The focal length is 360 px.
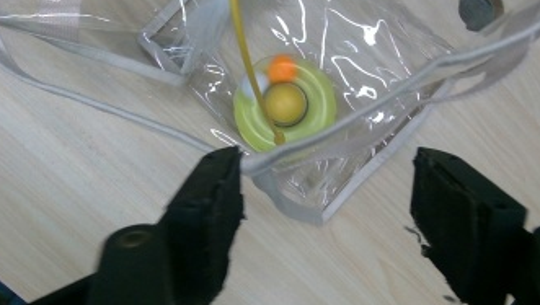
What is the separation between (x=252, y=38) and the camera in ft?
1.11

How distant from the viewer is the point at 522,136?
0.35 meters

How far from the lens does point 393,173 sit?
0.35m

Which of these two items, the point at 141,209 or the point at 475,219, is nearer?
the point at 475,219

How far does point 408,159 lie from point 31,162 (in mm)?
360

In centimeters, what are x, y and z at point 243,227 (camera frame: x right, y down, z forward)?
(-2.5, 7.3, 34.9)

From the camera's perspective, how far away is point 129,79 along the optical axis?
34.0 centimetres

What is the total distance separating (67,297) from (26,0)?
0.27 metres

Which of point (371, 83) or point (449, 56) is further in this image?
point (371, 83)

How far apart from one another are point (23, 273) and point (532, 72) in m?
0.54

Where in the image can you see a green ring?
(253, 116)

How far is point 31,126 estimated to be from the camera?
341 millimetres

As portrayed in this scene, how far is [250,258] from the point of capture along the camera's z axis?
351 millimetres

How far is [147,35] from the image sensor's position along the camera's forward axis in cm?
33.0

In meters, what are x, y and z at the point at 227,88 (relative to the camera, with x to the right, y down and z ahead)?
(-0.040, -0.061, 0.341)

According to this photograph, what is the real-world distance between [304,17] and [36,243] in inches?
13.01

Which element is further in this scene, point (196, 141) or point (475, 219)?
point (196, 141)

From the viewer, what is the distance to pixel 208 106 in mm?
342
